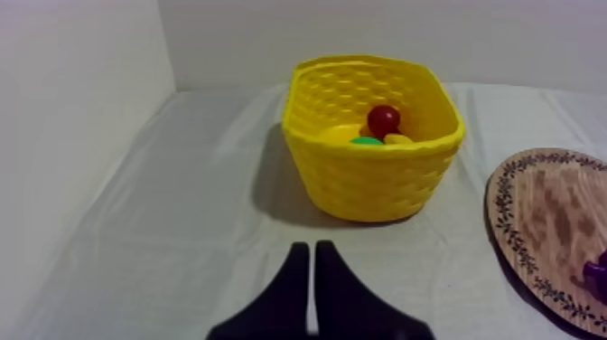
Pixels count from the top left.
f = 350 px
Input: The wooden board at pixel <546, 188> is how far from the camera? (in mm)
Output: 371 millimeters
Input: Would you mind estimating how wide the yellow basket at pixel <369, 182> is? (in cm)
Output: 16.5 centimeters
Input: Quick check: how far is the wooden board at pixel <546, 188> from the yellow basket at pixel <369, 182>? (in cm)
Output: 26.0 centimeters
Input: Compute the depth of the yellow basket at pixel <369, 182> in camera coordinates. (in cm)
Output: 31.7 centimeters
